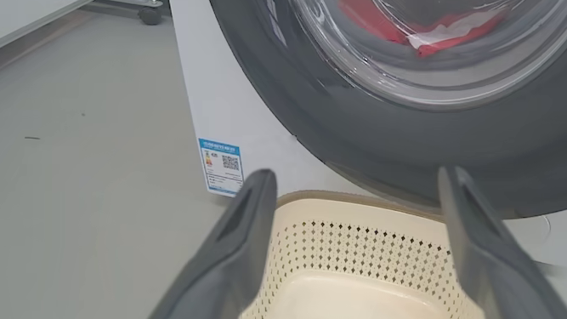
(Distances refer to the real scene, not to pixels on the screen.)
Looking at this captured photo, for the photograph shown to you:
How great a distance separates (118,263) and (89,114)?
330mm

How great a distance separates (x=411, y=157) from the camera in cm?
40.3

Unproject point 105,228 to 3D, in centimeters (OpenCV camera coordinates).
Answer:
(-23.6, 9.1, 61.9)

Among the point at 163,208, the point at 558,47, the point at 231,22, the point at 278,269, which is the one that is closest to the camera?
the point at 558,47

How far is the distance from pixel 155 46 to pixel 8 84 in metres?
0.28

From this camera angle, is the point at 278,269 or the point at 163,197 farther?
the point at 163,197

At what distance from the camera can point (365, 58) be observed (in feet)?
1.35

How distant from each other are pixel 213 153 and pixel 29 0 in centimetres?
57.0

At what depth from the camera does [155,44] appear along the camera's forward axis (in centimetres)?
97.7

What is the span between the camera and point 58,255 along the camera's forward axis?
1.932 feet

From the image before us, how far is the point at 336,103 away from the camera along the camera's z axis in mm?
416

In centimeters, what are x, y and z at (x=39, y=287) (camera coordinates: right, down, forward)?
(-28.6, 15.0, 55.8)

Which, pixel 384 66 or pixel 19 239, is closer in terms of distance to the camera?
pixel 384 66

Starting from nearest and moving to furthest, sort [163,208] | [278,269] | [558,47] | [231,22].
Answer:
[558,47] → [231,22] → [278,269] → [163,208]

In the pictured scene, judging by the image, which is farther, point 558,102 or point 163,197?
point 163,197

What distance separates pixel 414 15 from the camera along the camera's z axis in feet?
1.35

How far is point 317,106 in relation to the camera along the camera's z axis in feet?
1.39

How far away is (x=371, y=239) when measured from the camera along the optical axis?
499 millimetres

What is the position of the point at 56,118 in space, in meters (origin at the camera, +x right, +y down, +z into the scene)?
(-0.393, -0.074, 0.786)

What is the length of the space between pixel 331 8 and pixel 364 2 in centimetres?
4.0

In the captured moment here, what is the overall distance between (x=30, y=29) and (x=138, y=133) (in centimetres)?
36.6

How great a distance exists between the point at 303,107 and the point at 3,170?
1.711 feet

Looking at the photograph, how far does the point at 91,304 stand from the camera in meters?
0.54
